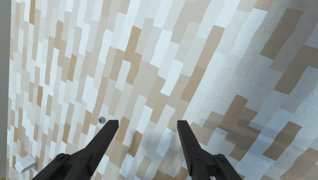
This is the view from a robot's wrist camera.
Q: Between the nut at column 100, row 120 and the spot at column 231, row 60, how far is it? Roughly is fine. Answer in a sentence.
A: That's roughly 275 millimeters.
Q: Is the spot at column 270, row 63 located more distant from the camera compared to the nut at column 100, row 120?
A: No.
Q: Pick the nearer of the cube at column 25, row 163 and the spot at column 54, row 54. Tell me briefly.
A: Should be the spot at column 54, row 54.
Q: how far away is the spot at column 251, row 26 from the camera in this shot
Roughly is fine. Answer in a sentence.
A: The depth is 163 millimeters.
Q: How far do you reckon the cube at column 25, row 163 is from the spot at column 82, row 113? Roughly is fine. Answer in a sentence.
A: I'd say 283 millimeters.
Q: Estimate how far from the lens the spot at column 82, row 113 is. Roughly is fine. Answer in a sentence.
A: The depth is 285 millimeters.
